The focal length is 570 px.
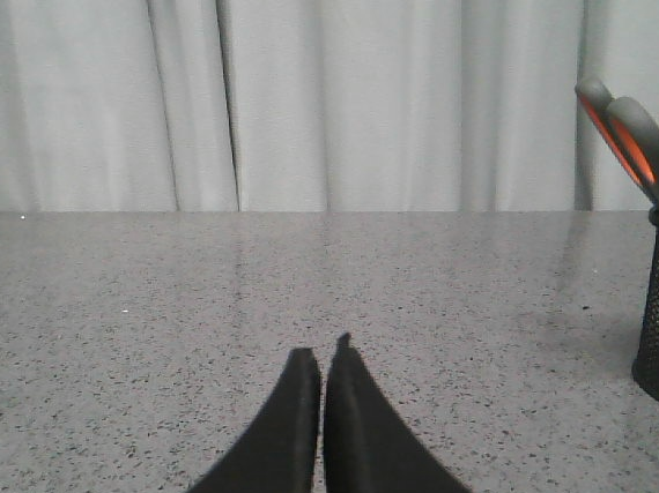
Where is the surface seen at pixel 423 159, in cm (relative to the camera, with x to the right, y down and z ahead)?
(10.7, -9.9, 64.7)

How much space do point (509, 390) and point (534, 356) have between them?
0.046 metres

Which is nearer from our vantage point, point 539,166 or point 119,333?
point 119,333

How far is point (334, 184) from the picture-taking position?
2.245 feet

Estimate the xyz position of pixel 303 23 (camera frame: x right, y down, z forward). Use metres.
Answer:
(-0.028, -0.237, 0.601)

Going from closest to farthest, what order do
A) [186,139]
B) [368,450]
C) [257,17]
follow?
[368,450]
[257,17]
[186,139]

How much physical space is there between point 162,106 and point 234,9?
13.1 cm

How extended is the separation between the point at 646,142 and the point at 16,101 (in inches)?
24.43

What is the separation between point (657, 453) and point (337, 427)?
0.243 metres

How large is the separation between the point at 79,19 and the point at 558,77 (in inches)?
20.47

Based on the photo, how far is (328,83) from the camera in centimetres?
64.8

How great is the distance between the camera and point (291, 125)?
0.634 metres

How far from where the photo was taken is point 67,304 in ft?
1.383

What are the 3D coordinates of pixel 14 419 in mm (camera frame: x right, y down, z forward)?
(-159, 87, 292)

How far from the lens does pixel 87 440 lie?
0.906ft

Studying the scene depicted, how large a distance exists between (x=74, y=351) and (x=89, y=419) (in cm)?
7.9

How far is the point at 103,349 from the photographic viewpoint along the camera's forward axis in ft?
1.178

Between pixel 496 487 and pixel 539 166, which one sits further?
pixel 539 166

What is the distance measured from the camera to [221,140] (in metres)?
0.636

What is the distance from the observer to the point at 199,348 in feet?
1.184

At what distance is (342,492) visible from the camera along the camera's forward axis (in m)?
0.081

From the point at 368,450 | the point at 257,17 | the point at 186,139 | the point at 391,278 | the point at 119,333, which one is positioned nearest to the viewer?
the point at 368,450

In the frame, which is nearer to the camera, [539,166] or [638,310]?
[638,310]
